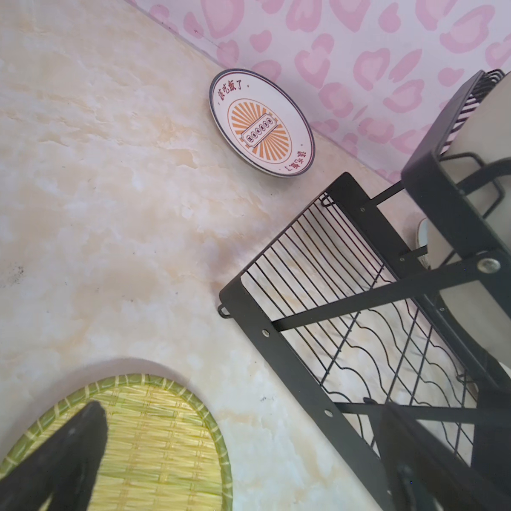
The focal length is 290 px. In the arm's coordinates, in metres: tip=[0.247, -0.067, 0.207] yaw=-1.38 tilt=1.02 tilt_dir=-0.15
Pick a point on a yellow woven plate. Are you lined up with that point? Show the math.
Yellow woven plate: pixel (151, 442)
Going straight down, the gripper lands at: (130, 416)
Error right in the picture ≈ 0.021 m
Error up in the picture ≈ -0.018 m
Picture right, in the arm's axes = (cos(yaw), sin(yaw)) = (cos(-1.38), sin(-1.38)) = (0.190, -0.982)
Picture up, in the arm's axes = (-sin(yaw), cos(yaw)) = (0.982, 0.190)
Move = error right · picture right + error up · picture up = 0.021 · (0.190, -0.982) + (-0.018) · (0.982, 0.190) = (-0.014, -0.024) m
New position = tip + move = (0.247, -0.067) + (-0.014, -0.024) = (0.233, -0.091) m
Distance to move = √((-0.014)² + (-0.024)²) = 0.028 m
Lined up (within 0.02 m)? 0.028 ≥ 0.02, so no
